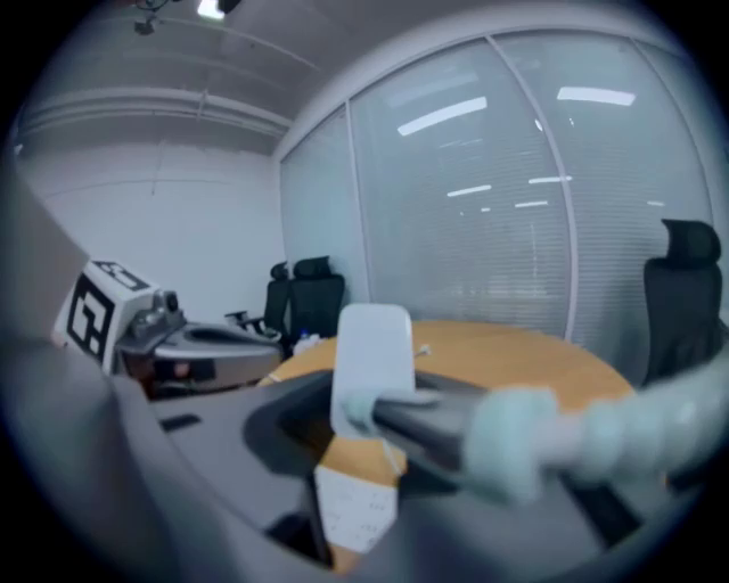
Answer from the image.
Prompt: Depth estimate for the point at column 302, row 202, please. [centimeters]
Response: Estimated at 142.8 centimeters.

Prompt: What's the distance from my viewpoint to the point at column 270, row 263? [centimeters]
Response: Roughly 175.5 centimeters from the viewpoint.

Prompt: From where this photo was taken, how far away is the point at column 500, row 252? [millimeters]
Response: The depth is 637 millimeters.

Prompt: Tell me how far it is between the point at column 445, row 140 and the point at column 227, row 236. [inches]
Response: Best guess: 77.8 inches.

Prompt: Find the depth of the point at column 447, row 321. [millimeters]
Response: I'd say 810 millimeters.

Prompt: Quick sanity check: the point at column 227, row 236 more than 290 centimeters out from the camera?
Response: nope

